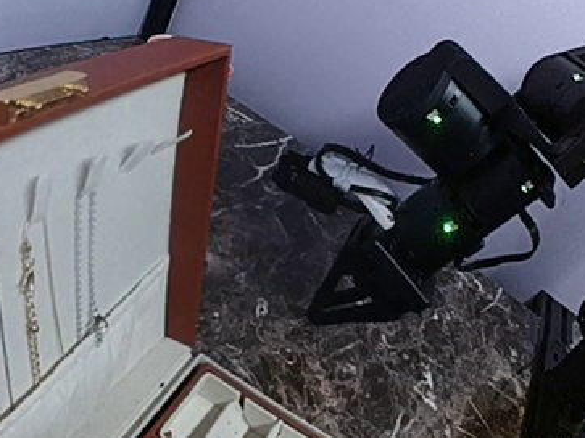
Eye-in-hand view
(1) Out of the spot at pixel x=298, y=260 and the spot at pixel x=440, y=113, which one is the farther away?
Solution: I'd go with the spot at pixel x=298, y=260.
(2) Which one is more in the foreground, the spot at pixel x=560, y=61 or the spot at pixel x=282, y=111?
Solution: Looks like the spot at pixel x=560, y=61.
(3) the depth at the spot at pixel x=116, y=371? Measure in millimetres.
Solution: It's roughly 253 millimetres from the lens.
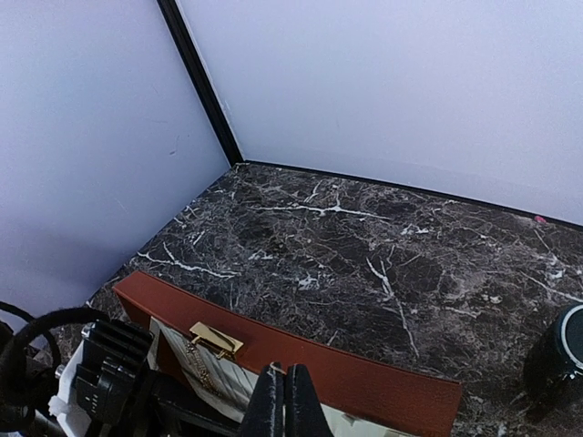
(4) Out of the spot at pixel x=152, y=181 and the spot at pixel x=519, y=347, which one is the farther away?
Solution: I'd go with the spot at pixel x=152, y=181.
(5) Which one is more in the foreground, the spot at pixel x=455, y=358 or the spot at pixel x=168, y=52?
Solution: Looks like the spot at pixel x=455, y=358.
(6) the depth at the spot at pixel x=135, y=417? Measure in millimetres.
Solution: It's roughly 136 millimetres from the lens.
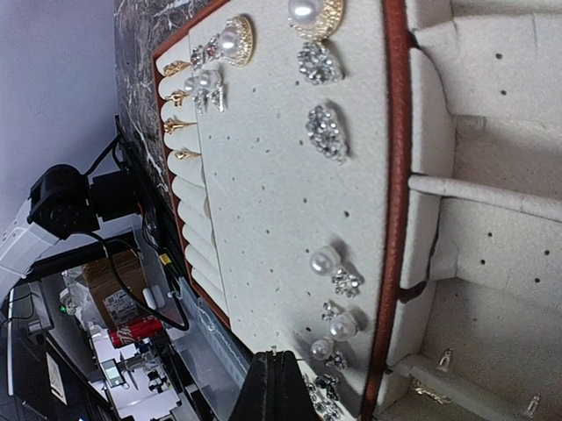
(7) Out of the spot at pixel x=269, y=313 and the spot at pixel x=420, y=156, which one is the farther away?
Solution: I'd go with the spot at pixel x=269, y=313.
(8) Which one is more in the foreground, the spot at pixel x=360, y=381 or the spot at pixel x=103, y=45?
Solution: Looks like the spot at pixel x=360, y=381.
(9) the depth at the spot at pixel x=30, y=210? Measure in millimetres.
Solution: It's roughly 290 millimetres from the lens.
